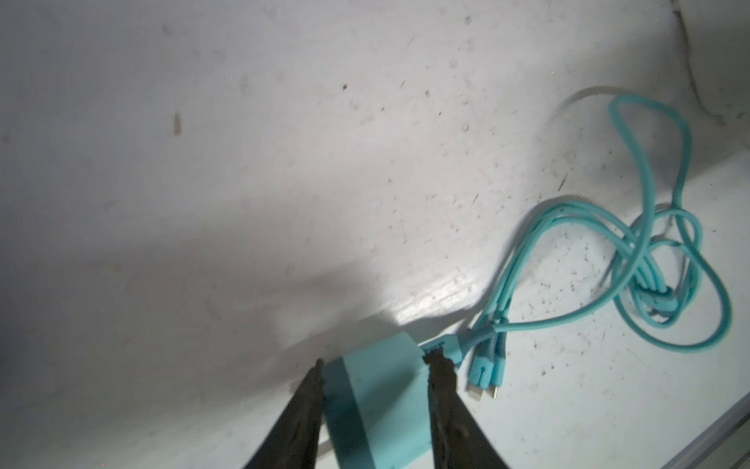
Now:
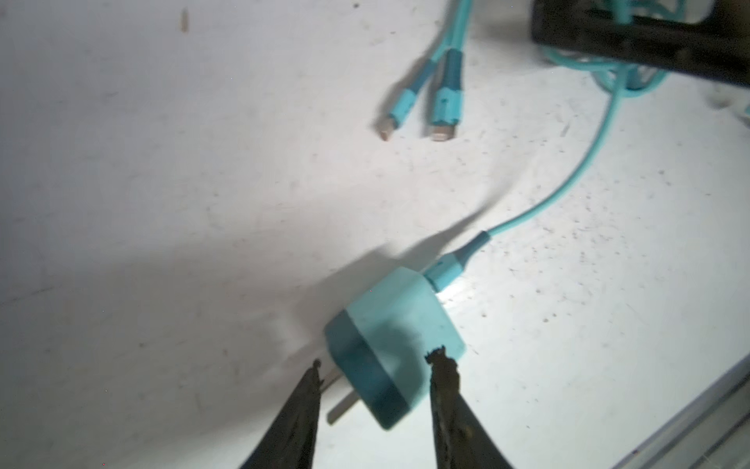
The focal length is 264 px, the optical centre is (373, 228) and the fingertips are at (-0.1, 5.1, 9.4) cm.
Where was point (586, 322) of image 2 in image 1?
[586, 370]
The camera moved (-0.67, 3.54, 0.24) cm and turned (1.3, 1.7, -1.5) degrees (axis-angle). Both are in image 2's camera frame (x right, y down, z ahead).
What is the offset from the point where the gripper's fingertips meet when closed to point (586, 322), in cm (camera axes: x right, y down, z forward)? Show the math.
Match in image 1: (586, 370)
Lens distortion: small
Corrected for the turn = (586, 370) rotated by (-1.3, -1.7, 1.5) degrees = (572, 380)
Disparity in y = 380 - 322 = 58 px
Pixels from centre = 380 - 228 = 152 px
Depth = (focal length * move down - pixels from centre * move ahead) / disparity = (264 * 3.54 - 152 * 0.24) / 58 = (934.56 - 36.48) / 58 = 898.08 / 58 = 15.5 cm
Right of the camera: about 12.6 cm
Down from the camera: about 5.1 cm
From the fingertips = (right, down, depth) - fingertips = (12.6, 5.1, 15.5) - (-0.1, 5.1, 9.4) = (12.7, 0.0, 6.1) cm
Would closing now pinch that exact spot? no
